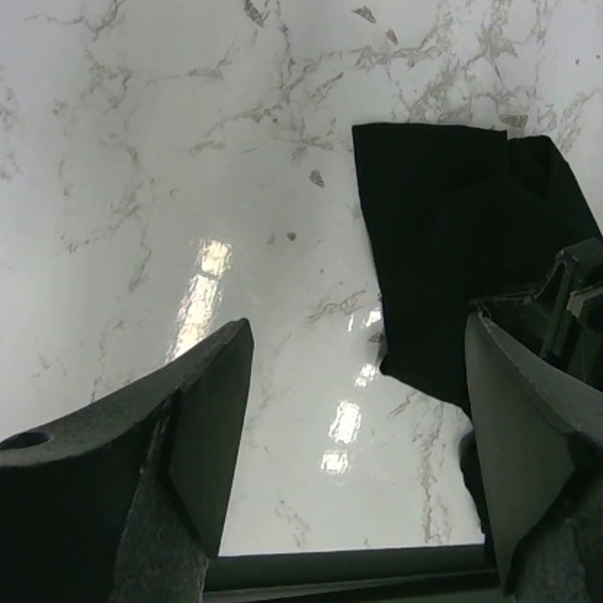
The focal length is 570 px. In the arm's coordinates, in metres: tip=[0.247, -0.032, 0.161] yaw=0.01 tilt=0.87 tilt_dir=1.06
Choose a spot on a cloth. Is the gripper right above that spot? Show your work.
Cloth: at (472, 209)
Spot straight below the gripper: (199, 257)
Offset right in the picture ≈ 0.158 m
Offset up in the picture ≈ 0.018 m
Picture right, in the arm's axes = (cos(yaw), sin(yaw)) = (cos(0.01), sin(0.01)) = (1.000, 0.010)
Picture up, in the arm's axes = (-sin(yaw), cos(yaw)) = (-0.010, 1.000)
Move = offset right × picture right + offset up × picture up = 0.158 × (1.000, 0.010) + 0.018 × (-0.010, 1.000) = (0.158, 0.020) m
Target = tip + move = (0.247, -0.032) + (0.158, 0.020) = (0.405, -0.012) m
Length of the move = √(0.158² + 0.020²) = 0.159 m
Lined up (within 0.02 m)? 0.159 ≥ 0.02, so no
